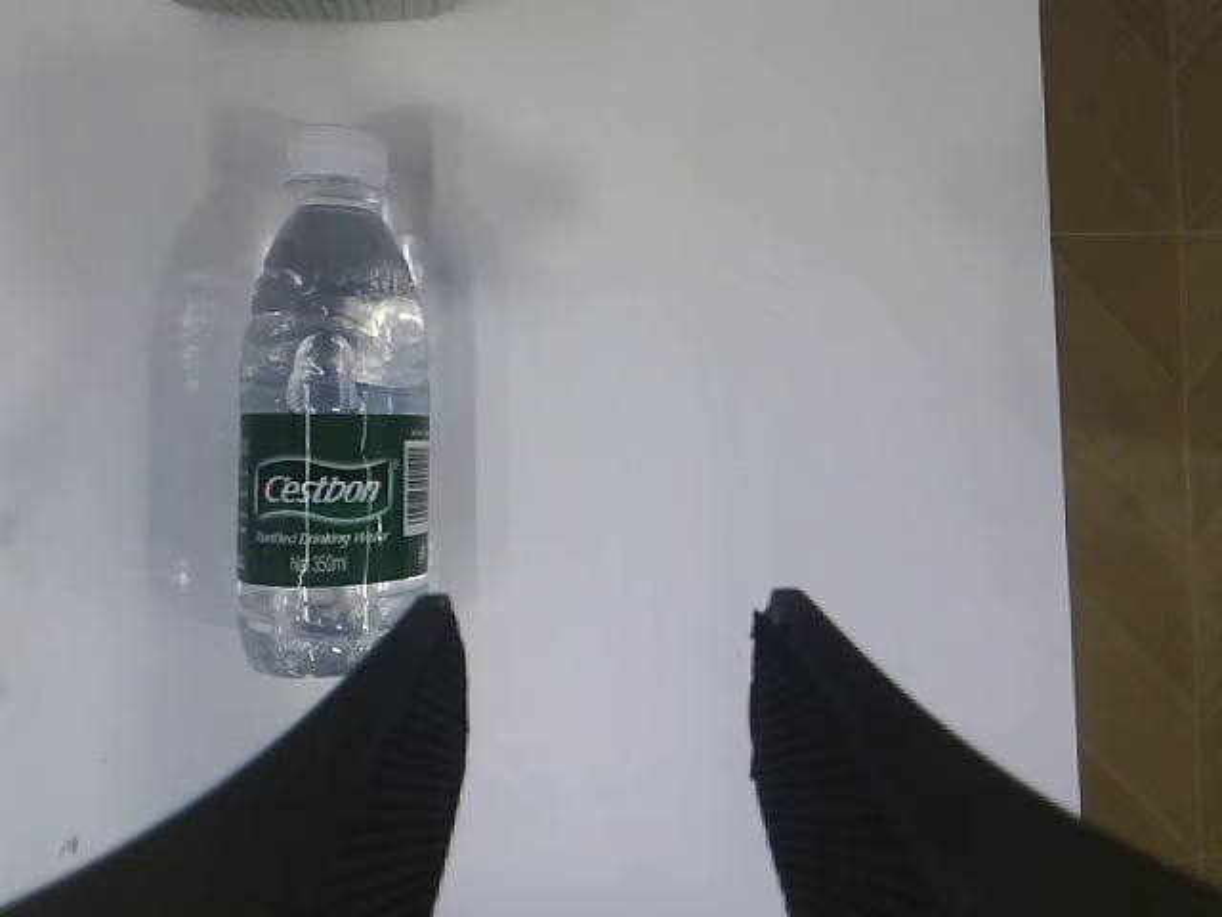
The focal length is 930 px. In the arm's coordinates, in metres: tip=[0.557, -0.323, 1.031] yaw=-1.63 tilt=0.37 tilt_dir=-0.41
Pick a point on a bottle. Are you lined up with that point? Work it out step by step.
Bottle: pixel (333, 501)
Where the gripper would land: (512, 436)
Error right in the picture: about -0.058 m
Error up in the picture: about -0.013 m
Picture right, in the arm's axes = (cos(yaw), sin(yaw)) = (cos(-1.63), sin(-1.63)) = (-0.059, -0.998)
Picture up, in the arm's axes = (-sin(yaw), cos(yaw)) = (0.998, -0.059)
Move = error right * picture right + error up * picture up = -0.058 * (-0.059, -0.998) + (-0.013) * (0.998, -0.059) = (-0.010, 0.059) m
New position = tip + move = (0.557, -0.323) + (-0.010, 0.059) = (0.547, -0.264) m
Distance to move = sqrt((-0.010)^2 + 0.059^2) = 0.060 m
Lined up (within 0.02 m)? 0.060 >= 0.02, so no
